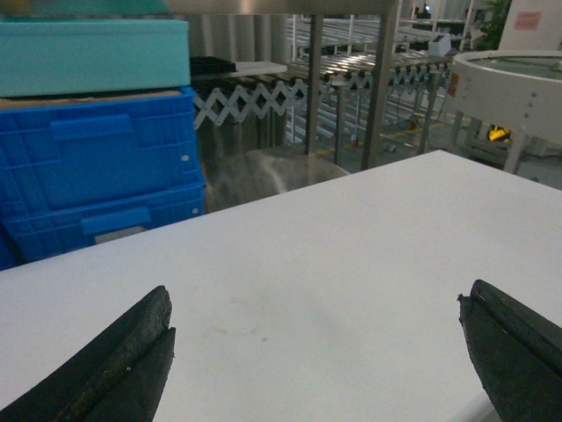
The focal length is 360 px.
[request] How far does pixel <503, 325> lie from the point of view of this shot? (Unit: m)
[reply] 0.08 metres
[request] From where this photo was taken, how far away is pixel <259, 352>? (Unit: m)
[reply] 0.39 metres
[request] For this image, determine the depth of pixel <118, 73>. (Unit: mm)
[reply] 572 millimetres
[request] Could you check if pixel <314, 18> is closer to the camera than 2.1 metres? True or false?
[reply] true
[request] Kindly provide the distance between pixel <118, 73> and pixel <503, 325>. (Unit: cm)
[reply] 64 centimetres
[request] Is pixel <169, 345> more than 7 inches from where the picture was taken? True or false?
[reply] false
